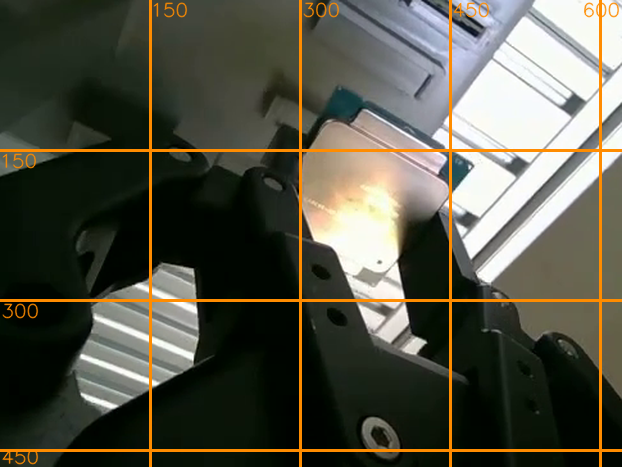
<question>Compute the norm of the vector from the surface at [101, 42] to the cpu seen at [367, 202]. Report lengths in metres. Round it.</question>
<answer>0.14 m</answer>
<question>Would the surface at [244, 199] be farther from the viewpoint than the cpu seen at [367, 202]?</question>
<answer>No</answer>
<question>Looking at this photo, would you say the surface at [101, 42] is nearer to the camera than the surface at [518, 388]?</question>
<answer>No</answer>
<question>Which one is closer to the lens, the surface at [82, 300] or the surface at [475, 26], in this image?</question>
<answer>The surface at [82, 300]</answer>
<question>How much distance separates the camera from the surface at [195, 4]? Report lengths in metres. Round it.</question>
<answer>0.21 m</answer>
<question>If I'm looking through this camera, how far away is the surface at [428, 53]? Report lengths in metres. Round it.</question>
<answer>0.22 m</answer>
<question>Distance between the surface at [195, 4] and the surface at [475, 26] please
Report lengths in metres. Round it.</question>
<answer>0.12 m</answer>
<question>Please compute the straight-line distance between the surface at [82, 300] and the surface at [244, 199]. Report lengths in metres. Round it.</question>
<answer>0.04 m</answer>
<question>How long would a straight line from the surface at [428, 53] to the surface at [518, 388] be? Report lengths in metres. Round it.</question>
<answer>0.17 m</answer>
